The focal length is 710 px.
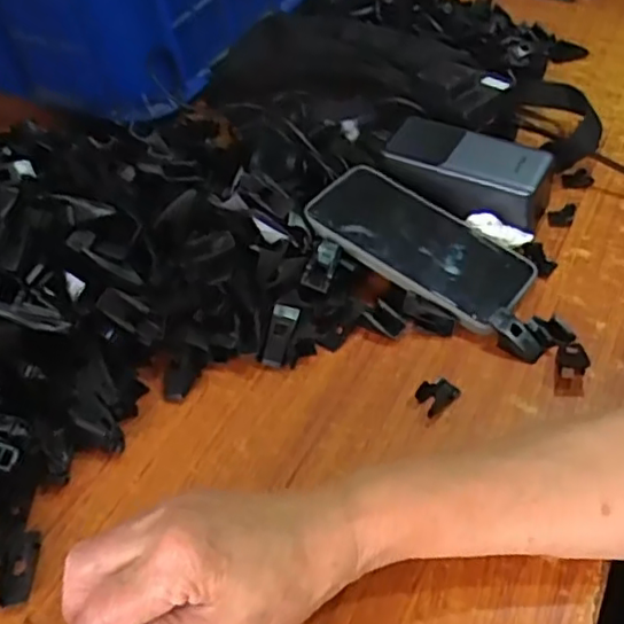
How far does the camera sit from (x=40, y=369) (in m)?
0.446

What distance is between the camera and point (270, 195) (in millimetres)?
515

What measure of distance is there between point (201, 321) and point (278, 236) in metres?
0.079

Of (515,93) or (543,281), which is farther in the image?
(515,93)

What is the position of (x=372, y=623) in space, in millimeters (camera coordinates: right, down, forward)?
(31, 155, 348)

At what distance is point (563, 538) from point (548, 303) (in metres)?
0.204

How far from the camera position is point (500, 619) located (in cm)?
33.9

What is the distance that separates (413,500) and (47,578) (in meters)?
0.199

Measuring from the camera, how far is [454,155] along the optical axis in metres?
0.536

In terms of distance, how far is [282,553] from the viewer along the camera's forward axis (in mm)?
313

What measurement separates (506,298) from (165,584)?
0.305m

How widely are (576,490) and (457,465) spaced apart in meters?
0.060

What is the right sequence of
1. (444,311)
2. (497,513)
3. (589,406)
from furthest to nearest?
(444,311), (589,406), (497,513)

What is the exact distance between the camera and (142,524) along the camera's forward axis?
324mm

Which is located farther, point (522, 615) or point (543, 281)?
point (543, 281)

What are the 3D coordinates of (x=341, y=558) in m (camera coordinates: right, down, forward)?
(0.014, 0.111, 0.320)

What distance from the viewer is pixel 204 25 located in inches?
28.83

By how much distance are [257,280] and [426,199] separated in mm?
148

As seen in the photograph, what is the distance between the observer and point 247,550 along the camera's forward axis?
1.016ft

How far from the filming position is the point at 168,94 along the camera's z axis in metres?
0.686

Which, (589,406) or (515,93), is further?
(515,93)

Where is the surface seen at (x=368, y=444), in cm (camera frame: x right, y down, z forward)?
(3.6, 8.0, 42.5)

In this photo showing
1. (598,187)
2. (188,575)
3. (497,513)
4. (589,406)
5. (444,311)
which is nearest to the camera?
(188,575)
